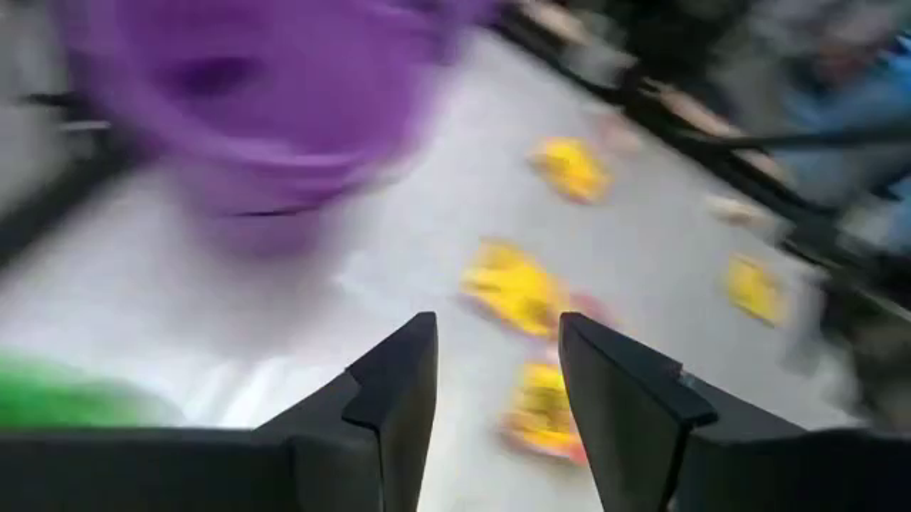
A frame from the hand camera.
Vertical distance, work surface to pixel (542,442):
0.016 m
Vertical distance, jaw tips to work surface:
0.211 m
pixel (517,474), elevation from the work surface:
0.000 m
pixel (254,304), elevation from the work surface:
0.000 m
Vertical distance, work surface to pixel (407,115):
0.134 m
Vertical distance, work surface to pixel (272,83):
0.058 m
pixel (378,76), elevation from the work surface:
0.113 m
